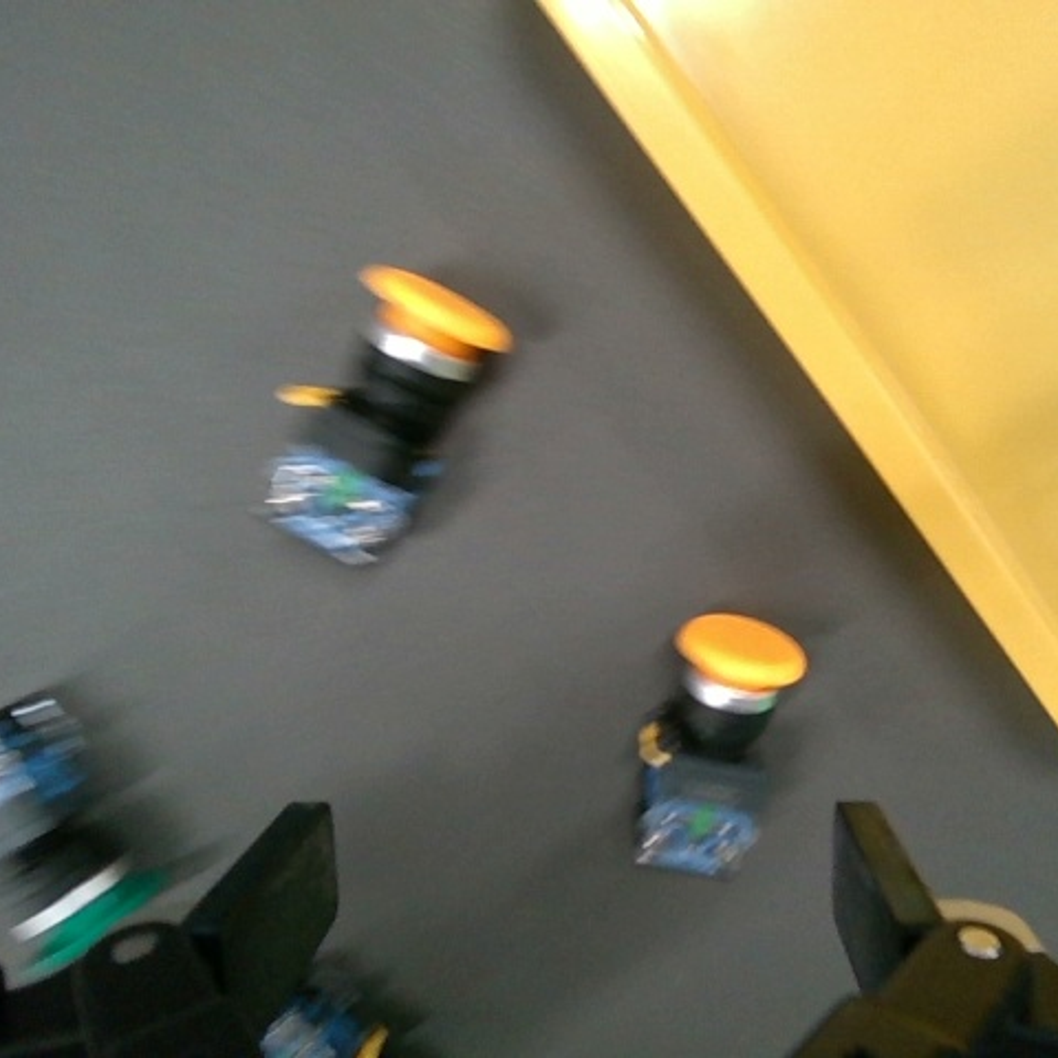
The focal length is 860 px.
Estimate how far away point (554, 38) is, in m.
0.235
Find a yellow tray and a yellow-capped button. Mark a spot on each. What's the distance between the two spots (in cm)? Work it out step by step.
Yellow tray: pixel (1026, 225), depth ≈ 25.2 cm
Yellow-capped button: pixel (737, 651), depth ≈ 26.0 cm
Difference in the image plane ≈ 15.3 cm
Depth difference = 26.0 − 25.2 = 0.8 cm
Total distance = √(difference in the image plane² + depth difference²) = √(15.3² + 0.8²) = 15.3 cm
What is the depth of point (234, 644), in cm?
27.3
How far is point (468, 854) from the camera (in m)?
0.297
